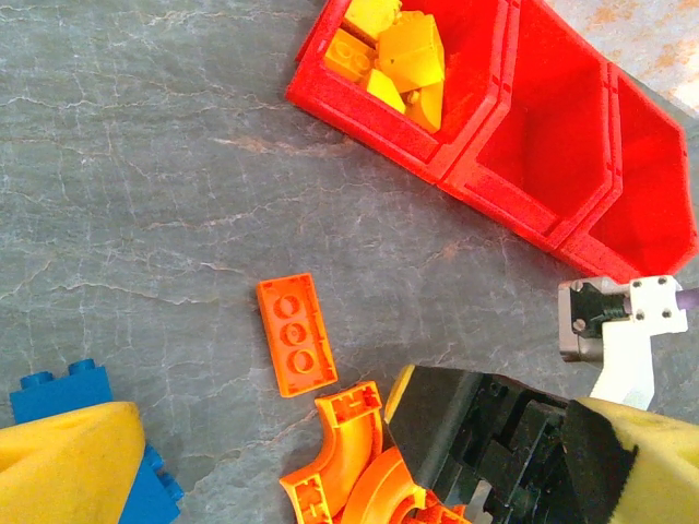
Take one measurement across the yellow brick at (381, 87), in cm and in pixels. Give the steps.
True size ≈ 3.2 cm
Edge pixels: (367, 76), (404, 104)
Size in the image = √((404 - 367)² + (104 - 76)²) = 46 px
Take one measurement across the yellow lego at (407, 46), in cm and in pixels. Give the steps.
True size ≈ 4.9 cm
Edge pixels: (400, 21), (420, 88)
Size in the image = √((420 - 400)² + (88 - 21)²) = 70 px
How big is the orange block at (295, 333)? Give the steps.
True size ≈ 6.4 cm
Edge pixels: (282, 278), (310, 390)
Size in the image = √((310 - 282)² + (390 - 278)²) = 115 px
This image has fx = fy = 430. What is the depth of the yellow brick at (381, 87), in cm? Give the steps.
Distance = focal length · true size / size in the image = 430 · 3.2 / 46 = 29.9 cm
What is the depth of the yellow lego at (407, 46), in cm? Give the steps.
Distance = focal length · true size / size in the image = 430 · 4.9 / 70 = 30.1 cm
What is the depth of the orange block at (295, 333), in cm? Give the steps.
Distance = focal length · true size / size in the image = 430 · 6.4 / 115 = 23.9 cm
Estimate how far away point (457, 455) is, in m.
0.193
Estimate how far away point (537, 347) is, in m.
0.351
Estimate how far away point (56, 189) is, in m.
0.211
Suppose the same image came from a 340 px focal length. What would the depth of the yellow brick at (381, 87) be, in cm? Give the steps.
Distance = focal length · true size / size in the image = 340 · 3.2 / 46 = 23.7 cm
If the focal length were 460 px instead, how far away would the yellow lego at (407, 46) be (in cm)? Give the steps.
Distance = focal length · true size / size in the image = 460 · 4.9 / 70 = 32.2 cm
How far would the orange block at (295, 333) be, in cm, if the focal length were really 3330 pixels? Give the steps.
Distance = focal length · true size / size in the image = 3330 · 6.4 / 115 = 185.3 cm
